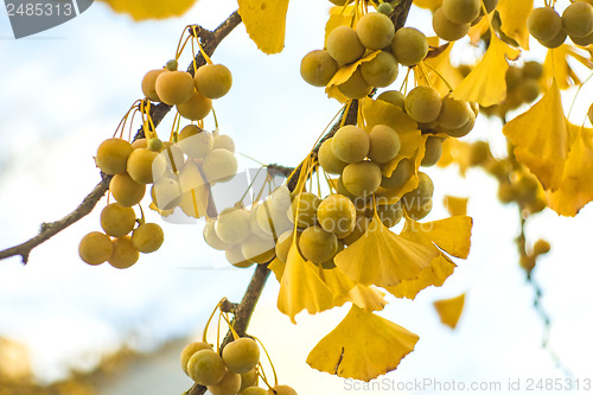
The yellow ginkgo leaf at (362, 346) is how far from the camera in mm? 643 millimetres
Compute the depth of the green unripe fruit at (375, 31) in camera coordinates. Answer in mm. 587 millimetres
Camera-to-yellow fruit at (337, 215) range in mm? 583 millimetres
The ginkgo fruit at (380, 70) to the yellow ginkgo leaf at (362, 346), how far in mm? 181 millimetres
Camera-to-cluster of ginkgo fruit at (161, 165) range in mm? 640 millimetres
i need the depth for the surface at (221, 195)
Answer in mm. 671 millimetres
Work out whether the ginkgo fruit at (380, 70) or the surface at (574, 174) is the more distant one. the surface at (574, 174)
